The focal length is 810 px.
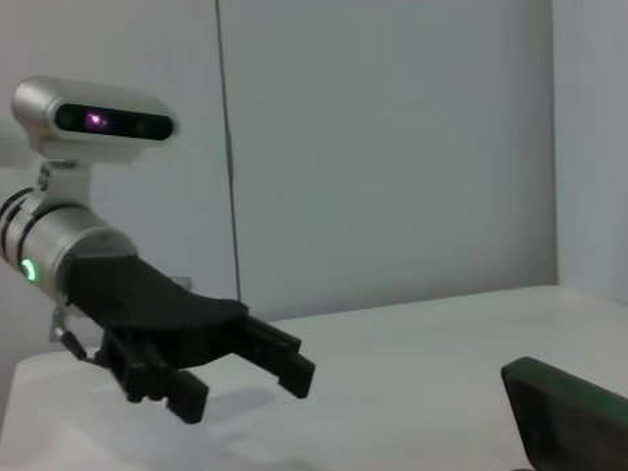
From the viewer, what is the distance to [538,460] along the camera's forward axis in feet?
1.458

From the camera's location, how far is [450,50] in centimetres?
91.0

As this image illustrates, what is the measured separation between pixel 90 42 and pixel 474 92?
16.70 inches

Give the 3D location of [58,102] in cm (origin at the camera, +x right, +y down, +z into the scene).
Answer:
(-15.3, -8.0, 48.7)

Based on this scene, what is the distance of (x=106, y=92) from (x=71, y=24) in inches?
12.42

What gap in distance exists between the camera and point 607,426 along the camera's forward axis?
378 mm

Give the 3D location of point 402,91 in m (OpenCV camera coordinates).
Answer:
(0.099, -0.161, 0.902)

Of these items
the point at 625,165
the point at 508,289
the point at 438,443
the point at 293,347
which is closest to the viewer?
the point at 293,347

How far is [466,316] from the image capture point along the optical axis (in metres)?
0.867

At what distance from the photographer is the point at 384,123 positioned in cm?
90.3

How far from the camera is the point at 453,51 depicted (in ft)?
2.988

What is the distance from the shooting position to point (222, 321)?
1.489ft

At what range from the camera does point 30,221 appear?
0.517 meters

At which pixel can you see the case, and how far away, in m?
[601, 466], 0.393 m

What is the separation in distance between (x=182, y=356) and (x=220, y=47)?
0.474m

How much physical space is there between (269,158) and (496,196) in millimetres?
279

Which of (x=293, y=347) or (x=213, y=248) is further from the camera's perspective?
(x=213, y=248)

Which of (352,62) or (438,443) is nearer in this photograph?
(438,443)
